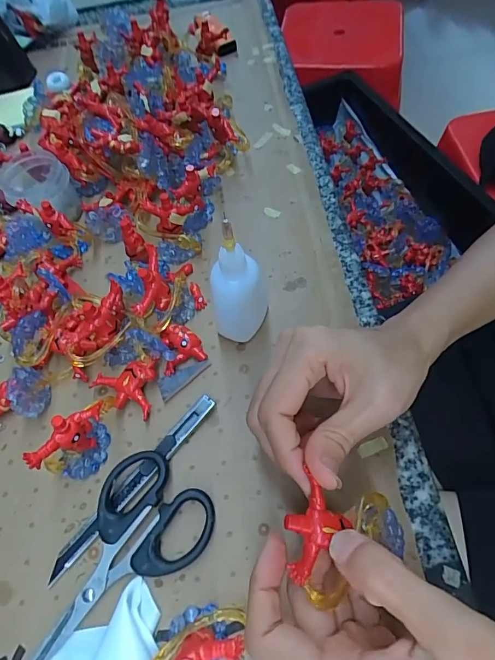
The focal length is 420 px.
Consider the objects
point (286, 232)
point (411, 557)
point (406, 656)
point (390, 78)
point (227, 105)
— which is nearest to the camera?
point (406, 656)

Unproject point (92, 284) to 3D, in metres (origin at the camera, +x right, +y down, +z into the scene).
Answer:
(-0.126, -0.037, 0.346)

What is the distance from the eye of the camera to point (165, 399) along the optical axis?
28.3 cm

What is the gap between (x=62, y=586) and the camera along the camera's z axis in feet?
0.78

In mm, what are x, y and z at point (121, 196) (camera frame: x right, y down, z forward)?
(-111, -117, 373)

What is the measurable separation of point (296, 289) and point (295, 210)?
0.08 m

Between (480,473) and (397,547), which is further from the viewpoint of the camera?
(480,473)

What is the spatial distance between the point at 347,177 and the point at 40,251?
50.8cm

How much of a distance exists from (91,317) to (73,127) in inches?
8.01

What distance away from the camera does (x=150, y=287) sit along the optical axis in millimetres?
285

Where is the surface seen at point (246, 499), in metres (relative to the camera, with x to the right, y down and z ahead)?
(-0.001, 0.100, 0.250)

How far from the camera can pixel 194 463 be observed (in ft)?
0.86

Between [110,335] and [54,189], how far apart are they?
0.19 metres

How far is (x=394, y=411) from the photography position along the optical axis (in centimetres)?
20.9

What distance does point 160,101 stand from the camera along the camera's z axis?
39.9 centimetres

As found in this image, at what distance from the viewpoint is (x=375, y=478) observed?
0.820ft

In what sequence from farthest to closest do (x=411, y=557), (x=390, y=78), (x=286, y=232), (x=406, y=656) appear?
(x=390, y=78)
(x=286, y=232)
(x=411, y=557)
(x=406, y=656)

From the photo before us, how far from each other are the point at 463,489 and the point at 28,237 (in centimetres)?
43.3

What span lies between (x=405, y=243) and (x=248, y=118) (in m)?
0.32

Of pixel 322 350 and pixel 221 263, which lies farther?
pixel 221 263

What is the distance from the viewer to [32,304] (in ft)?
0.99

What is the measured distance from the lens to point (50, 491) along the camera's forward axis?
26.5cm
